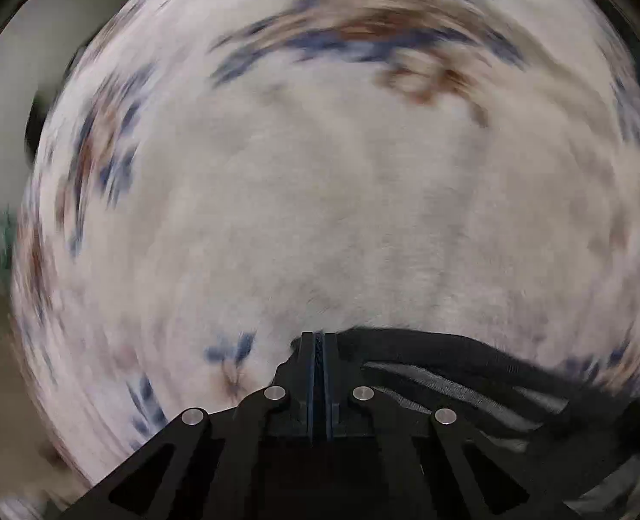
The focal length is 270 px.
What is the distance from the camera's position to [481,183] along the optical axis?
9.0 cm

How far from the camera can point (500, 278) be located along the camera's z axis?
8.5 centimetres

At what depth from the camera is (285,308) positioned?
109 millimetres

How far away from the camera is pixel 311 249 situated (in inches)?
4.24

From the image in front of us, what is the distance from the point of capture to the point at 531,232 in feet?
0.268

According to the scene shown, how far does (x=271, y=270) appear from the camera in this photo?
112 mm

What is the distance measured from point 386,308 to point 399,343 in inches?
0.56

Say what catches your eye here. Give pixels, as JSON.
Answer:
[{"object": "black fabric", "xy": [471, 367]}]

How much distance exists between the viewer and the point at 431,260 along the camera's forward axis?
9.4 centimetres

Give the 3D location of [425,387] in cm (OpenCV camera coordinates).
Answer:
(4.0, 4.8, 8.6)

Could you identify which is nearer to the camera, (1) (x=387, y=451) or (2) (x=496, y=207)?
(1) (x=387, y=451)

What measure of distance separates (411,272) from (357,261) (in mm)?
21

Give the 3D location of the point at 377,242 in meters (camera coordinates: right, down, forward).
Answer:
(0.022, -0.007, 0.101)

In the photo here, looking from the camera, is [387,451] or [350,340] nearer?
[387,451]

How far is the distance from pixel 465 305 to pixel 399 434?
0.057m

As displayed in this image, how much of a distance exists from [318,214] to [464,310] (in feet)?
0.227

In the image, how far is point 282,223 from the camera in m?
0.112

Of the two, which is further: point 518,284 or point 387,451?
point 518,284
